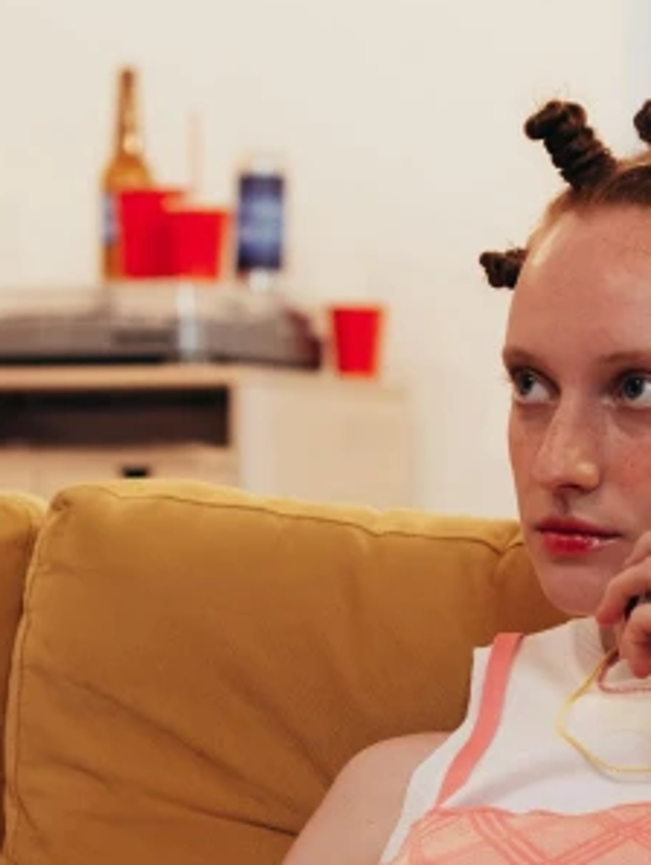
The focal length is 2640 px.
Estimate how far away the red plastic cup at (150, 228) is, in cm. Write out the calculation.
Edges: (147, 187), (140, 281)
True size ≈ 15.0 cm
Size in pixels = √((147 − 140)² + (281 − 187)²) = 94 px
Distance = focal length × true size ÷ size in pixels = 2640 × 15.0 ÷ 94 = 421.3 cm
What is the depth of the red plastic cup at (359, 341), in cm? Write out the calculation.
Edges: (356, 304), (356, 378)
True size ≈ 11.6 cm
Size in pixels = 378 − 304 = 74 px
Distance = focal length × true size ÷ size in pixels = 2640 × 11.6 ÷ 74 = 413.8 cm
